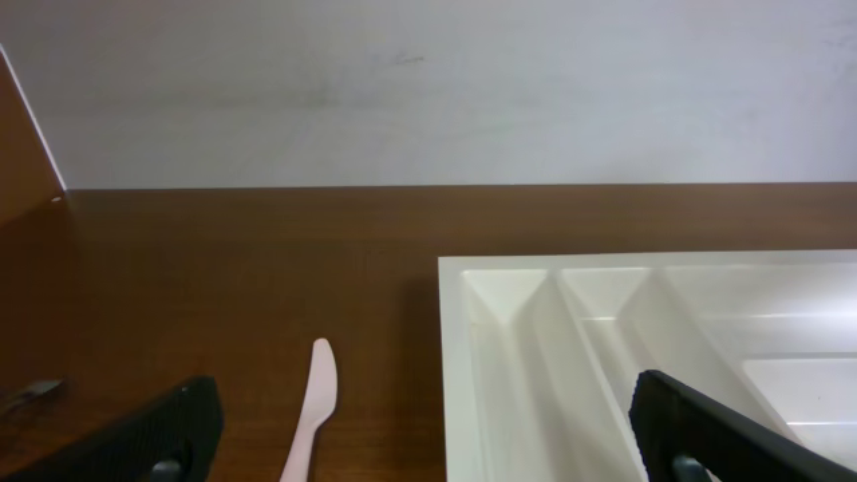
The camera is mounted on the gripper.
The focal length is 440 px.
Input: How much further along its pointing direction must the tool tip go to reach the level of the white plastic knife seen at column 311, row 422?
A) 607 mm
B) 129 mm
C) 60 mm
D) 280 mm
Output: B
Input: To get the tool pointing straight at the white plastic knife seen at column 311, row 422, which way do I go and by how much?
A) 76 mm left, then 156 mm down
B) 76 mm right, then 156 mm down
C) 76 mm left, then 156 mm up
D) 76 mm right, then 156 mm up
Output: A
